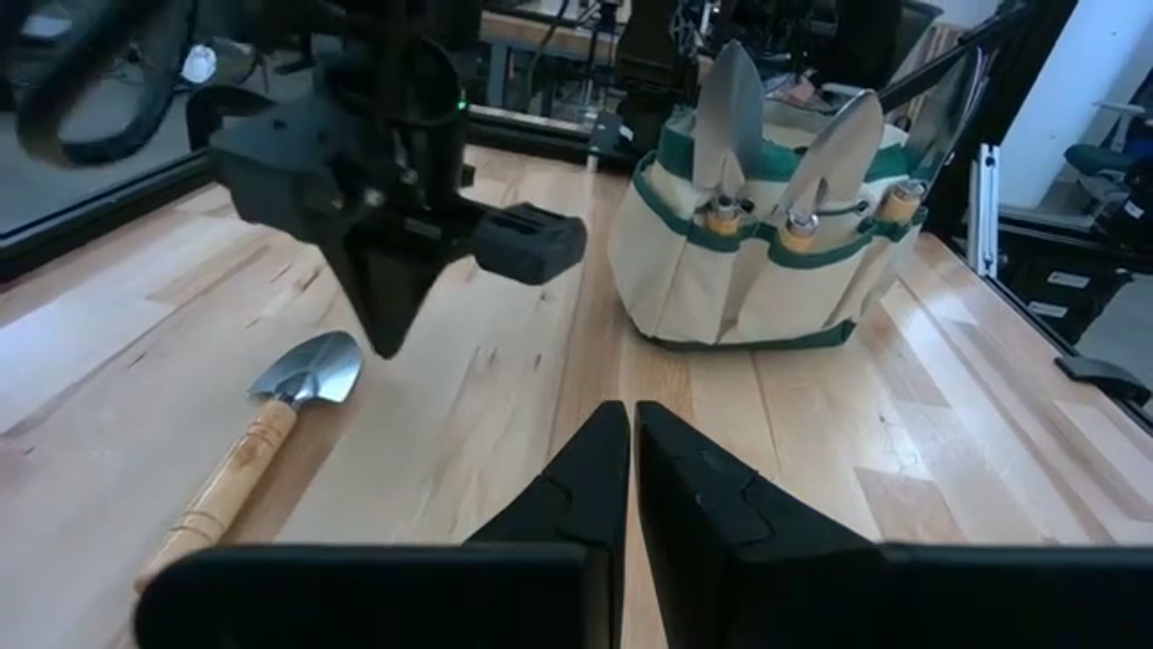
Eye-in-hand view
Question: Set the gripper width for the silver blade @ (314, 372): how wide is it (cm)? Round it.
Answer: 5 cm

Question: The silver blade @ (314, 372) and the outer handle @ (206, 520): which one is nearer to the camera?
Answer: the outer handle

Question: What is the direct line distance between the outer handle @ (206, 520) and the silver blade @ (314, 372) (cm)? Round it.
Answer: 10 cm

